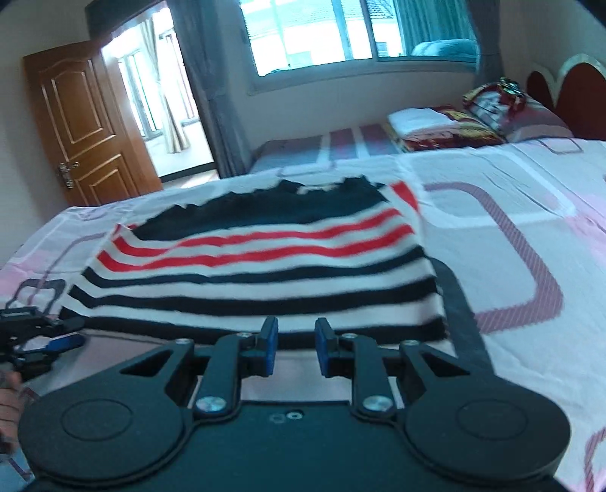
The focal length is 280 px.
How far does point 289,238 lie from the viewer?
0.299m

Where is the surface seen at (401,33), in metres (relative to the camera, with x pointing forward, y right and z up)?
(1.931, 0.975, 2.192)

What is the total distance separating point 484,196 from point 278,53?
74.47 inches

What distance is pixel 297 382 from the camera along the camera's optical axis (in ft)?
0.611

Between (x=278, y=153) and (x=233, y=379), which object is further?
(x=278, y=153)

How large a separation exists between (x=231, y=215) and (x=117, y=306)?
0.681ft

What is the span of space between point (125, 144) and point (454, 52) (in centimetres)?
277.0

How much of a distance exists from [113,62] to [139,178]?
3.843 feet

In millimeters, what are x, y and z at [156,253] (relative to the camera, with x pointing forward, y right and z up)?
(343, -194, 8)

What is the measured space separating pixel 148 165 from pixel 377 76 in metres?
2.021

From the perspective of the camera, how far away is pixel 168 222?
15.86 inches

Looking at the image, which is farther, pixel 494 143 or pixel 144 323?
pixel 494 143

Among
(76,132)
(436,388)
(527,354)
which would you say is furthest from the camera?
(76,132)

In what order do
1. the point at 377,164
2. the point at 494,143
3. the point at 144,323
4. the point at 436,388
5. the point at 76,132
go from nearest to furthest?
the point at 436,388 → the point at 144,323 → the point at 377,164 → the point at 494,143 → the point at 76,132

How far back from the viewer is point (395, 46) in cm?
193.1

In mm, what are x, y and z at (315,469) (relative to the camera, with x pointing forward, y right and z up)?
(41, 3, -39)

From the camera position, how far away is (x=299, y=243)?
288mm

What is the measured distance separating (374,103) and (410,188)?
5.473ft

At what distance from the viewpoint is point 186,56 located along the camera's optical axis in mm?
1361

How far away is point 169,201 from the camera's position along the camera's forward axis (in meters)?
0.526

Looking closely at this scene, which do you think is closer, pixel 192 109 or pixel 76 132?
pixel 76 132

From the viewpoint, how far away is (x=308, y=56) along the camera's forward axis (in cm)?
159.7

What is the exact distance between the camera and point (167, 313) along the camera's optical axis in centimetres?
24.2
